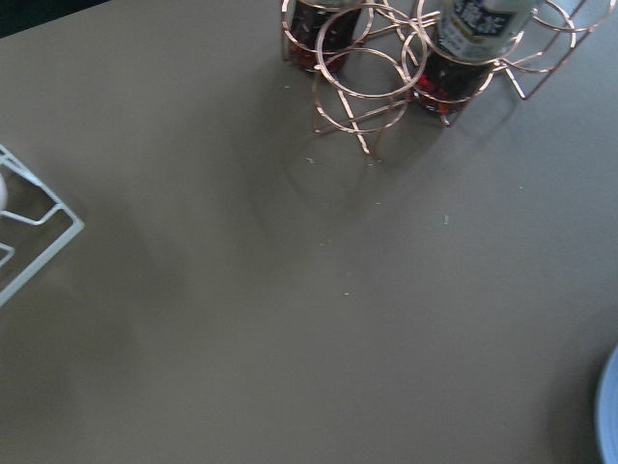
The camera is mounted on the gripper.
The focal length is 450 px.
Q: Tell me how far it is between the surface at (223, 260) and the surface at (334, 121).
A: around 177mm
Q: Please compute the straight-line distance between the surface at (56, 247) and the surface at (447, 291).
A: around 362mm
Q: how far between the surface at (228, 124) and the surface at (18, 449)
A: around 341mm
